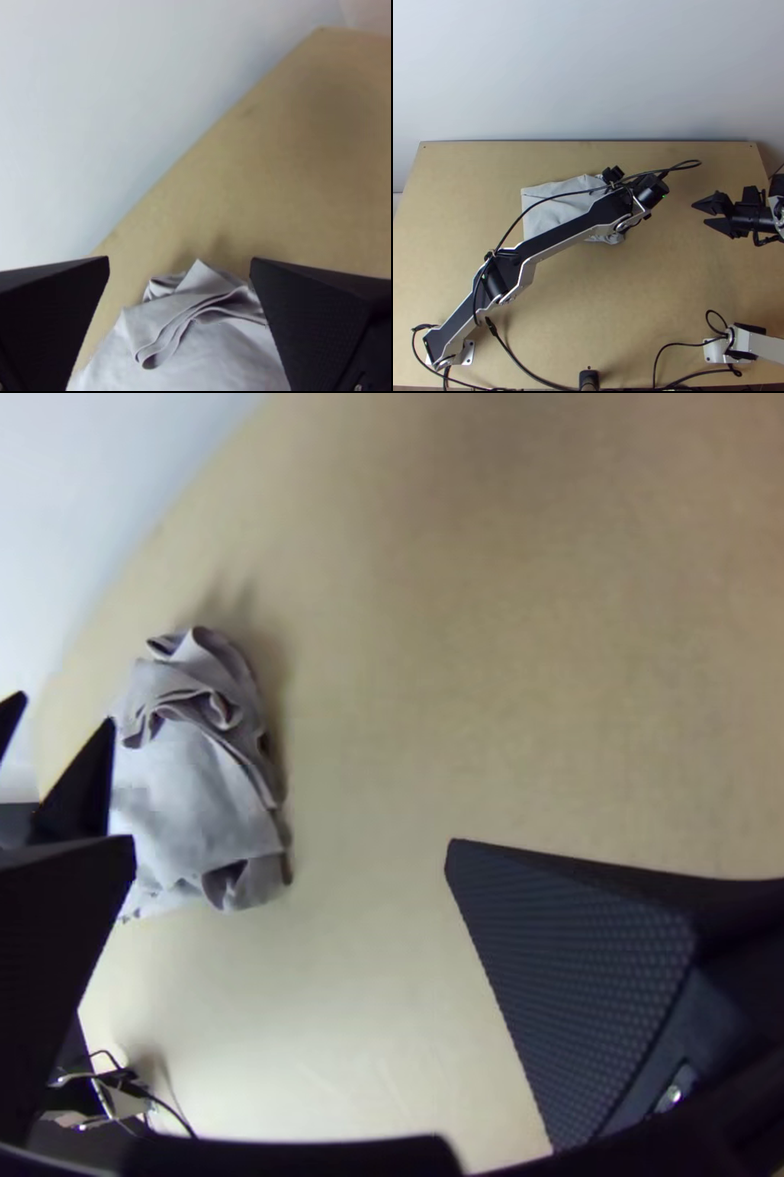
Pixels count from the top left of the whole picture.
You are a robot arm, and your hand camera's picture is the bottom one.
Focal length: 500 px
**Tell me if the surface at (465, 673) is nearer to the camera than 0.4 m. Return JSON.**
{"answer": true}

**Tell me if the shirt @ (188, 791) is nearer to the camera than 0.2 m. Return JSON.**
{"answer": false}

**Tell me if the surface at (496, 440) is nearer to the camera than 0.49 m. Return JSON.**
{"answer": true}

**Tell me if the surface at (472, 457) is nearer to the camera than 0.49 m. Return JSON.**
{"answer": true}

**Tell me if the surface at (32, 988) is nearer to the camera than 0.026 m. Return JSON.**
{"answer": false}

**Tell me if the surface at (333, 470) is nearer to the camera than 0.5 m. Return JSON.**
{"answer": true}

